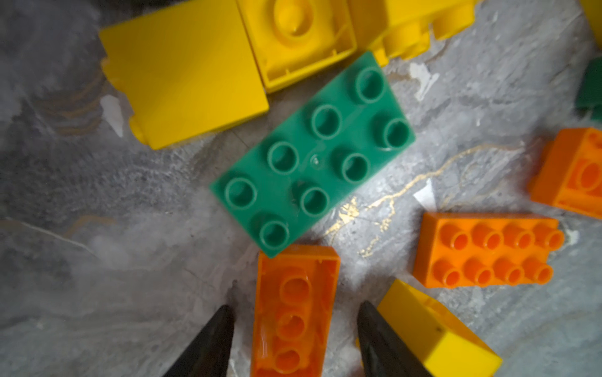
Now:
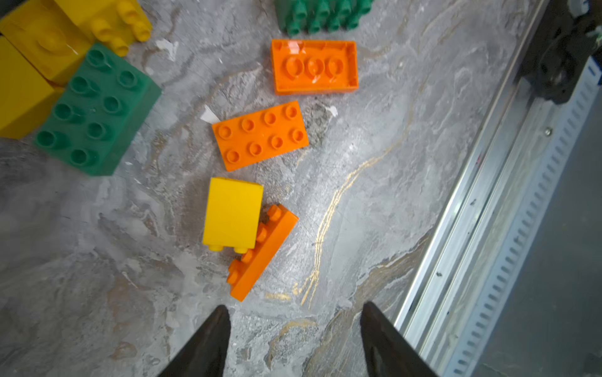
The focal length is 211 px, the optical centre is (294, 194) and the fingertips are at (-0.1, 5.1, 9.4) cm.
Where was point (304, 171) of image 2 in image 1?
[498, 302]
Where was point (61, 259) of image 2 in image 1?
[164, 322]
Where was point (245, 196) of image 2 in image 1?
[473, 366]
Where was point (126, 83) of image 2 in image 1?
[392, 142]
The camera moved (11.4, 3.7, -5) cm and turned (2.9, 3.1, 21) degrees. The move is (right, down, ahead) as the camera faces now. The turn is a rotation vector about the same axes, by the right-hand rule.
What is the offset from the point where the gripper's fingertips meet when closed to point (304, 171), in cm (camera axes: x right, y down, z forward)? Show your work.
Match in image 1: (498, 302)
Lens distortion: small
With the camera's turn undone = (498, 302) rotated by (-2.9, -3.1, -21) degrees = (506, 233)
Parallax in x = 506 - 304 = 202 px
Pixels from centre = 506 - 294 = 212 px
Depth = (focal length * move right - pixels from centre * move ahead) / parallax = (211 * 11.4 - 212 * (-5)) / 202 = (2405.4 - (-1060)) / 202 = 3465.4 / 202 = 17.2 cm
Right of the camera = (x - centre x) * depth / focal length = (304 - 294) * 17.2 / 211 = 0.8 cm
Down from the camera = (y - centre y) * depth / focal length = (171 - 194) * 17.2 / 211 = -1.9 cm
From the fingertips = (right, down, depth) - fingertips = (0.8, -1.9, 17.2) - (-0.1, 5.1, 9.4) = (0.9, -7.0, 7.8) cm
Is that point where the fingertips would close? no
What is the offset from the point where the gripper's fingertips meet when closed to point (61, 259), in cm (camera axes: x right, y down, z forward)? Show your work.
Match in image 1: (164, 322)
Lens distortion: small
With the camera's turn undone = (164, 322) rotated by (-2.9, -3.1, -21) degrees = (204, 385)
Parallax in x = 204 - 61 = 143 px
Pixels from centre = 204 - 294 = -90 px
Depth = (focal length * move right - pixels from centre * move ahead) / parallax = (211 * 11.4 - (-90) * (-5)) / 143 = (2405.4 - 450) / 143 = 1955.4 / 143 = 13.7 cm
Right of the camera ≈ -15.2 cm
Down from the camera ≈ 3.9 cm
From the fingertips = (right, down, depth) - fingertips = (-15.2, 3.9, 13.7) - (-0.1, 5.1, 9.4) = (-15.1, -1.2, 4.3) cm
Is that point where the fingertips would close? no
